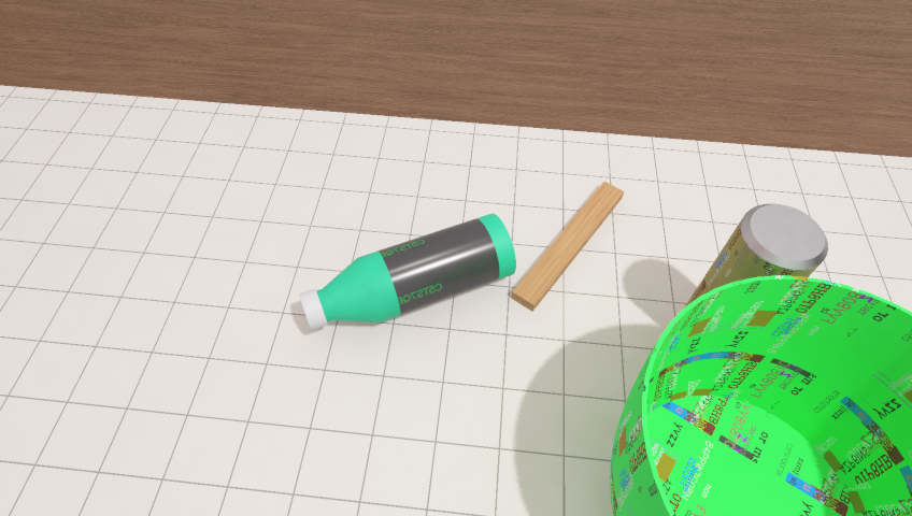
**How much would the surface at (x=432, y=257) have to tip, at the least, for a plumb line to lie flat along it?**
about 74°

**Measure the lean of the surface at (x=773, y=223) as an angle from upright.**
about 90°

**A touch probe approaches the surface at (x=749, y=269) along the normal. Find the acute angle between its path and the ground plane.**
about 0°

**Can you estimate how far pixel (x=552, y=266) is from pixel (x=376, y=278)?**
about 15.5 centimetres

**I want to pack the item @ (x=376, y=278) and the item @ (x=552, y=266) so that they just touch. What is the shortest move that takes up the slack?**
about 0.9 centimetres

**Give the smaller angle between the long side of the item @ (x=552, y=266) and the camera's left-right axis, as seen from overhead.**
about 53°

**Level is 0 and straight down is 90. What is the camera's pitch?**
about 55°

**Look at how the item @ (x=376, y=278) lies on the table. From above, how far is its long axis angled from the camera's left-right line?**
about 23°

